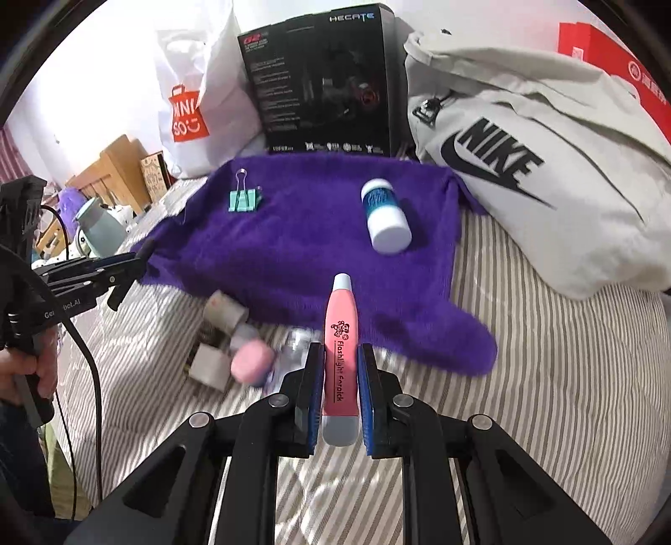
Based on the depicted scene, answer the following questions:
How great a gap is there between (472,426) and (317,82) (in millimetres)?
386

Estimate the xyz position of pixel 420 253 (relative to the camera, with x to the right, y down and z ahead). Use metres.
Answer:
(0.073, -0.029, 0.231)

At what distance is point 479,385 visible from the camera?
0.159 meters

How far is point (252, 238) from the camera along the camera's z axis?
0.898ft

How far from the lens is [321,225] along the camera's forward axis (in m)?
0.269

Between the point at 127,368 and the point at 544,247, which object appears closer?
the point at 544,247

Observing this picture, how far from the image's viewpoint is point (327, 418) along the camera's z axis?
10.2 cm

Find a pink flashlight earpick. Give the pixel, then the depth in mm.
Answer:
(340, 336), 121 mm

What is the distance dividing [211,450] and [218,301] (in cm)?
15.5

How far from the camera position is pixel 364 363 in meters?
0.100

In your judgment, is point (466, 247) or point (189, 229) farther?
point (189, 229)

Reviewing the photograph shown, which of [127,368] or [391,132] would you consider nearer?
[127,368]

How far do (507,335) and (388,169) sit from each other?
0.219 metres

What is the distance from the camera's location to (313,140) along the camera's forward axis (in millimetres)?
356

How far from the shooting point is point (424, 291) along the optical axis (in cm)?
20.1

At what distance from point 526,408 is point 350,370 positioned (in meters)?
0.149

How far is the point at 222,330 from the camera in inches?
7.65

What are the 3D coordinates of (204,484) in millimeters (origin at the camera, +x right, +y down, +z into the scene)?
(-35, 51, 44)
